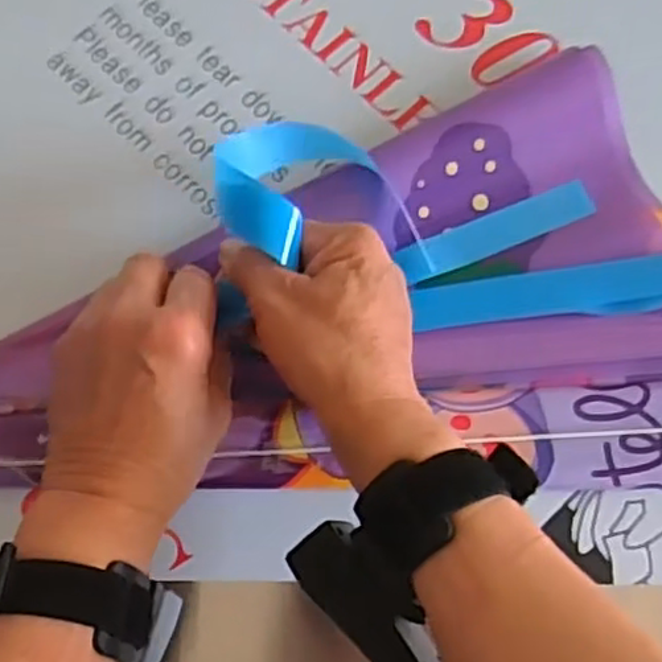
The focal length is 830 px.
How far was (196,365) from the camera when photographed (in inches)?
12.93

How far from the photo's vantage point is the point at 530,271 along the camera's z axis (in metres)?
0.420

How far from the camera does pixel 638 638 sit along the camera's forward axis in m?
0.244

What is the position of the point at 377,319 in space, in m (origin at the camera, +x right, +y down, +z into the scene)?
(0.018, -0.004, 0.334)

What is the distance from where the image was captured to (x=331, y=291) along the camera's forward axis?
0.330 meters

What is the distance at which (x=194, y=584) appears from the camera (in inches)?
17.84

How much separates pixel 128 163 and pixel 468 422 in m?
0.215

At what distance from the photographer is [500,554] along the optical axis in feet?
0.885

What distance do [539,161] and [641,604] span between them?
0.722 ft

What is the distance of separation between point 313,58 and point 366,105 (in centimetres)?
3.8

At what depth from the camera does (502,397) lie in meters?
0.401

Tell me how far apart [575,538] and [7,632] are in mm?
256

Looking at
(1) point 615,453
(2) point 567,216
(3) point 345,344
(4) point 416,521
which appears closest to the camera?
(4) point 416,521

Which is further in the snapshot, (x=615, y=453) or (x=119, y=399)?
(x=615, y=453)

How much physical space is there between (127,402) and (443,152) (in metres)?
0.206

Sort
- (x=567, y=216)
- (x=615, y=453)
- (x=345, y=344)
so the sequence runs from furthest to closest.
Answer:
(x=567, y=216)
(x=615, y=453)
(x=345, y=344)

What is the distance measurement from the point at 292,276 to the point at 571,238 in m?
0.164

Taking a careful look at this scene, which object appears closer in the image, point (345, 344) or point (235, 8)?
point (345, 344)

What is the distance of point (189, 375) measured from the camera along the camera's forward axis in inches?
12.88

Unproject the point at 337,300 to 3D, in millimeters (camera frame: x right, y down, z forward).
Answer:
(2, -11, 328)

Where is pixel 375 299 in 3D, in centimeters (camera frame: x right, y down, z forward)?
(1.8, -1.2, 33.8)

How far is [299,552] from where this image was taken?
0.333 meters

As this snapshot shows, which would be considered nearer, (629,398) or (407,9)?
(629,398)
